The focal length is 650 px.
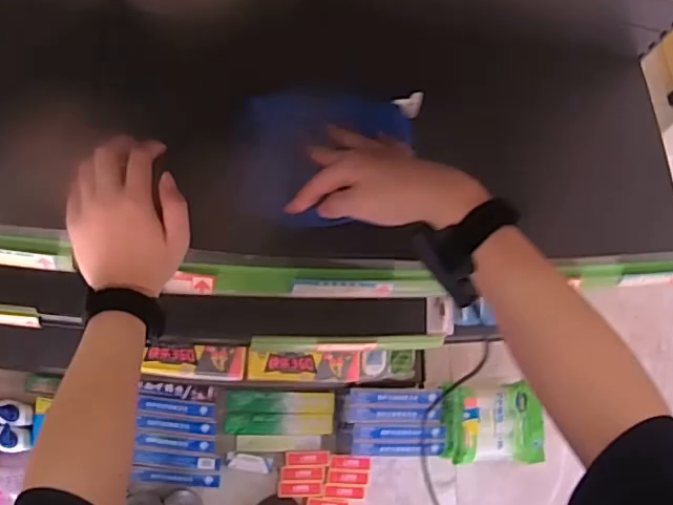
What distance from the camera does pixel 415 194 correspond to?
0.452m

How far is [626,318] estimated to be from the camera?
1.650 m

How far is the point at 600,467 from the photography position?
0.360 m

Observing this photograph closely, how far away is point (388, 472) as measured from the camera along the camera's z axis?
1397 mm

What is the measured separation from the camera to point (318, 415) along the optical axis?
4.385ft

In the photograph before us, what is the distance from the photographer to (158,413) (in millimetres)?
1292

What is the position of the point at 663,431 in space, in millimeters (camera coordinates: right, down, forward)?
(199, 118, 351)

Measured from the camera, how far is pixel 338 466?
4.348 ft

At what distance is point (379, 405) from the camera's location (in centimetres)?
129.1

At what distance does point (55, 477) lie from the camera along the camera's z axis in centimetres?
30.9
